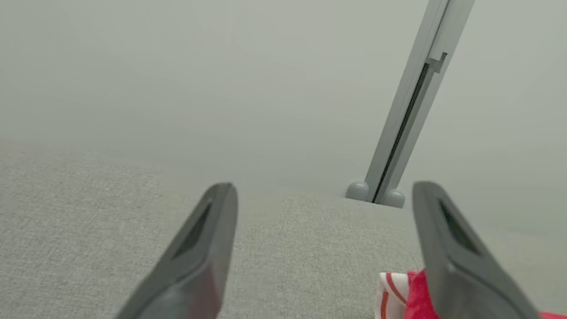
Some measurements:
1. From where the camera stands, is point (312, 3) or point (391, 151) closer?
Between point (312, 3) and point (391, 151), the lens is nearest to point (312, 3).
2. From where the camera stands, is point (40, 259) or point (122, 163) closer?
Between point (40, 259) and point (122, 163), the lens is nearest to point (40, 259).
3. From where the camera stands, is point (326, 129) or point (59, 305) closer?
Between point (326, 129) and point (59, 305), the lens is nearest to point (59, 305).
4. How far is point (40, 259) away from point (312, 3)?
Measured point to point, point (40, 259) and point (312, 3) are 53.0 centimeters apart.
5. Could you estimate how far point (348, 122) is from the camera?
From where the picture was taken, point (348, 122) is about 75.6 centimeters away.
